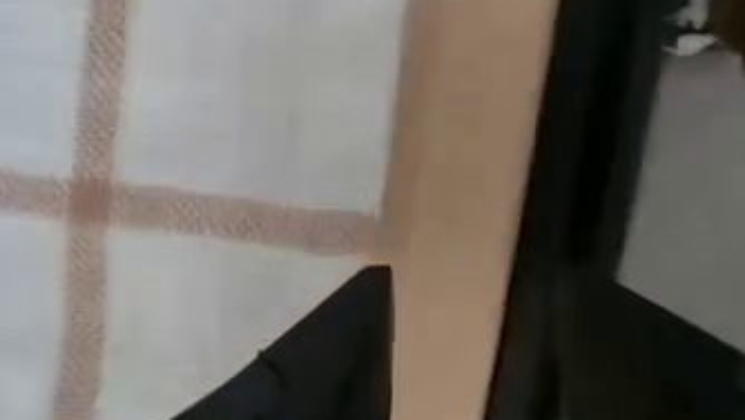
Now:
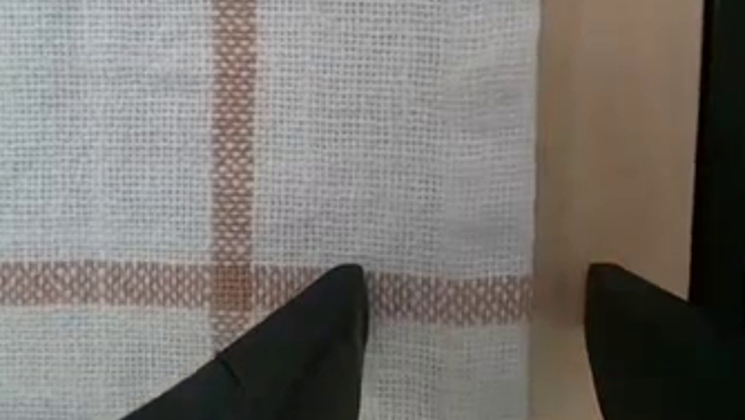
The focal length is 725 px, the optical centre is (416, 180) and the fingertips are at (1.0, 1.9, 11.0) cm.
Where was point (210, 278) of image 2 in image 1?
[69, 190]
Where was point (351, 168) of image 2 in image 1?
[220, 98]
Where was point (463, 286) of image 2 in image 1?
[316, 210]
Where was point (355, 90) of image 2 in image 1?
[232, 24]
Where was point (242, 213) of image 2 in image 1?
[106, 130]
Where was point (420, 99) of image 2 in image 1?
[294, 40]
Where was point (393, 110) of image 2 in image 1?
[268, 47]
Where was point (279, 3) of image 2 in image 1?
out of view
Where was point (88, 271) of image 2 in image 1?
out of view
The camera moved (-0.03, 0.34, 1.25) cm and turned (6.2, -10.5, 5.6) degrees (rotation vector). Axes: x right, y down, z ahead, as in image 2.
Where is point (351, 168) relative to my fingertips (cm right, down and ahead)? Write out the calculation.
Same point in image 1: (220, 98)
Lens distortion: small
Corrected for the turn = (220, 98) rotated by (-6.2, 10.5, -5.6) degrees = (355, 191)
Shift in y = 191 - 168 = 23 px
Pixels from centre = 191 - 180 = 11 px
Depth = (focal length * move down - pixels from centre * move ahead) / shift = (725 * 0.34 - 11 * 1.25) / 23 = (246.5 - 13.75) / 23 = 232.75 / 23 = 10.1 cm
Right of the camera = (x - centre x) * depth / focal length = (351 - 416) * 10.1 / 725 = -0.9 cm
Down from the camera = (y - centre y) * depth / focal length = (168 - 180) * 10.1 / 725 = -0.2 cm
Offset = (right, down, depth) - fingertips = (-0.9, -0.2, 10.1) - (1.0, 1.9, 11.0) = (-1.9, -2.1, -0.9) cm
If I closed now, would that point be between the fingertips? no
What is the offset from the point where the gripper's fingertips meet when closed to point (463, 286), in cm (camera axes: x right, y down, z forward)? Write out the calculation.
Same point in image 1: (316, 210)
Lens distortion: small
Corrected for the turn = (316, 210) rotated by (-6.2, 10.5, -5.6) degrees = (456, 292)
Shift in x = 456 - 463 = -7 px, too small to triangulate
Estimated depth: about 11.3 cm
Right of the camera = (x - centre x) * depth / focal length = (463 - 416) * 11.3 / 725 = 0.7 cm
Down from the camera = (y - centre y) * depth / focal length = (286 - 180) * 11.3 / 725 = 1.7 cm
Offset = (right, down, depth) - fingertips = (0.7, 1.7, 11.3) - (1.0, 1.9, 11.0) = (-0.3, -0.2, 0.3) cm
If I closed now, would that point be between the fingertips? yes
